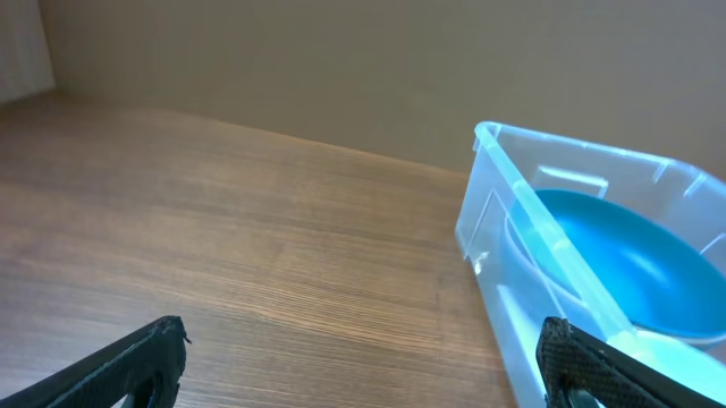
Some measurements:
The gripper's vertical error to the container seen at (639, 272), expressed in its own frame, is 16.6 centimetres down.
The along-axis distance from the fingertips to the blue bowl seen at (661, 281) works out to 23.4 centimetres.
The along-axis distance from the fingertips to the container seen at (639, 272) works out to 25.1 centimetres.
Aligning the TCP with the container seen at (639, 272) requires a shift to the right.
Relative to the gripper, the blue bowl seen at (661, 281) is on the right.
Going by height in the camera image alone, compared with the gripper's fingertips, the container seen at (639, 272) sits higher.
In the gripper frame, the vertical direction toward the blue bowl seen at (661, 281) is down.
